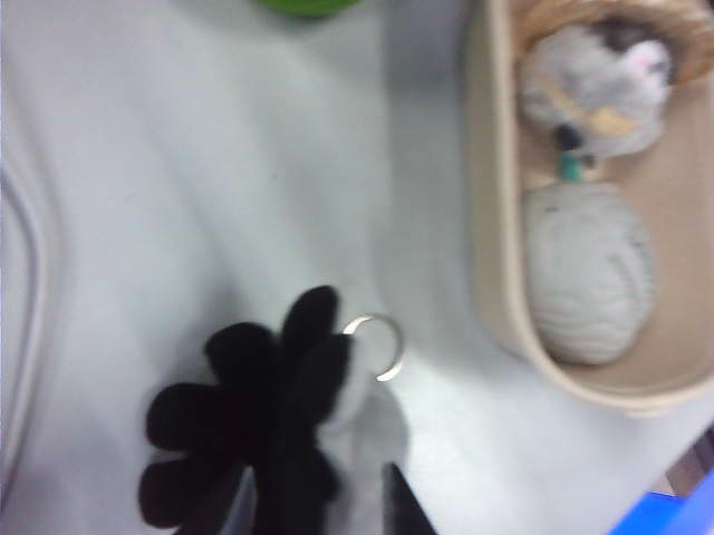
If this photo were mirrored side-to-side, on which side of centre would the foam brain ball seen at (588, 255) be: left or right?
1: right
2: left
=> 2: left
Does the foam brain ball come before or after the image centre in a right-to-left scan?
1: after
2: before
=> 2: before
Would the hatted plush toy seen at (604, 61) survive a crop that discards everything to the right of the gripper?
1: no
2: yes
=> 1: no
